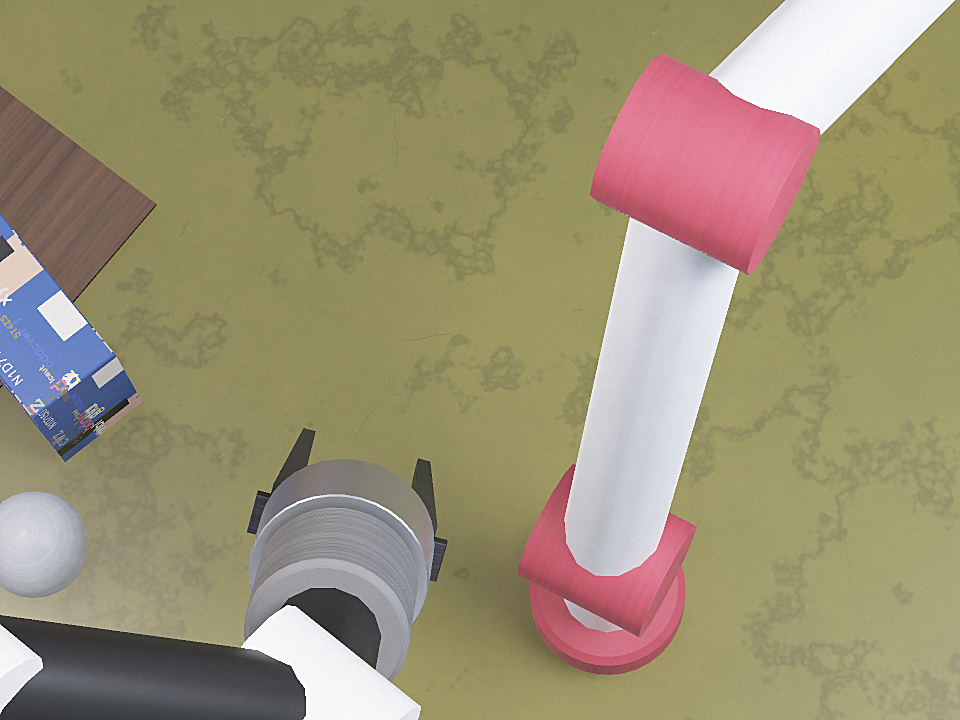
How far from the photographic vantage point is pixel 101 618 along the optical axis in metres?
1.563

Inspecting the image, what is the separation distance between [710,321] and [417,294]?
0.440m

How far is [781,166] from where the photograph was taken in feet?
3.550

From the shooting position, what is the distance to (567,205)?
161.7cm

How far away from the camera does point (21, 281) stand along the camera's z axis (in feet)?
4.976

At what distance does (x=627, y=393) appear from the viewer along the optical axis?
4.080 ft

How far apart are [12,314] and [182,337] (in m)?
0.123

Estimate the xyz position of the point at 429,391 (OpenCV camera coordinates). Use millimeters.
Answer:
(-28, 17, 1591)

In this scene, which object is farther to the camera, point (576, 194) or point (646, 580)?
point (576, 194)

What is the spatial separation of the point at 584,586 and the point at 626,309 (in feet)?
0.838

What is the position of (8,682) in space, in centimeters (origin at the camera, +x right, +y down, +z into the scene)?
(-17.2, 11.7, 105.6)

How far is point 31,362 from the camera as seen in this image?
150.4 cm

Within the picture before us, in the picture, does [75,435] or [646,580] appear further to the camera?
[75,435]

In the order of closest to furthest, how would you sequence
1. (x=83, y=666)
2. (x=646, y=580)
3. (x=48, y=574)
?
(x=83, y=666), (x=646, y=580), (x=48, y=574)

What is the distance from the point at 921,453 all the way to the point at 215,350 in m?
0.390

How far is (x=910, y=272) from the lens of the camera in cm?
159.8

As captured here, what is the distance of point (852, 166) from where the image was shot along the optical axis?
5.304 ft

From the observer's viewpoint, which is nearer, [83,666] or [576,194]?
[83,666]

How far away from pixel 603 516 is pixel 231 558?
29.3 centimetres

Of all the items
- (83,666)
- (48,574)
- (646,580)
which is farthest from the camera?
(48,574)

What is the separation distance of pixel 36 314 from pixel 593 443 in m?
0.354

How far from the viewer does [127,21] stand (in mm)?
1660

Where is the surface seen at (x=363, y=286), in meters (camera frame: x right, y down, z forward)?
(-0.065, -0.041, 1.609)
